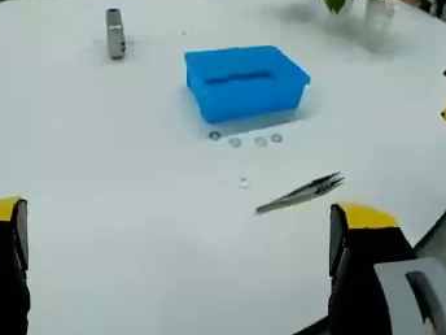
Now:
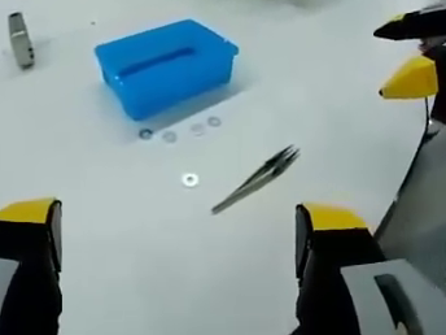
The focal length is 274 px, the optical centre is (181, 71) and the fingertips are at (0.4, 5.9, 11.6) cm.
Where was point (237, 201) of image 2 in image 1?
[280, 207]
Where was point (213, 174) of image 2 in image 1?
[264, 181]
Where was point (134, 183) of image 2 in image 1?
[194, 174]
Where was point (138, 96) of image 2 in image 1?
[216, 104]
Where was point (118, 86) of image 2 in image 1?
[200, 92]
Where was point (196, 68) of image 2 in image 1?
[270, 89]
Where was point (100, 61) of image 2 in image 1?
[188, 67]
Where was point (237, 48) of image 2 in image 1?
[309, 78]
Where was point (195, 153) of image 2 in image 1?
[254, 161]
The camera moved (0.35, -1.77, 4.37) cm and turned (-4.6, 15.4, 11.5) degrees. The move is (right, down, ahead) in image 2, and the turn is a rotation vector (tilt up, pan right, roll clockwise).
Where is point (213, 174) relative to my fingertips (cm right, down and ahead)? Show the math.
In image 1: (264, 181)
Lens distortion: too large to triangulate
Depth ≈ 26.1 cm
Right of the camera ≈ 3.2 cm
Down from the camera ≈ 10.4 cm
Offset = (right, down, depth) - fingertips = (3.2, 10.4, 26.1) - (0.4, 5.9, 11.6) = (2.8, 4.5, 14.5) cm
Would the fingertips close on that exact spot? no
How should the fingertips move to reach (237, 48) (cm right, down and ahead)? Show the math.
In image 1: (309, 78)
Lens distortion: too large to triangulate
Depth ≈ 35.9 cm
Right of the camera ≈ 7.5 cm
Down from the camera ≈ -3.0 cm
Offset = (right, down, depth) - fingertips = (7.5, -3.0, 35.9) - (0.4, 5.9, 11.6) = (7.1, -8.9, 24.3) cm
Would the fingertips close on that exact spot? no
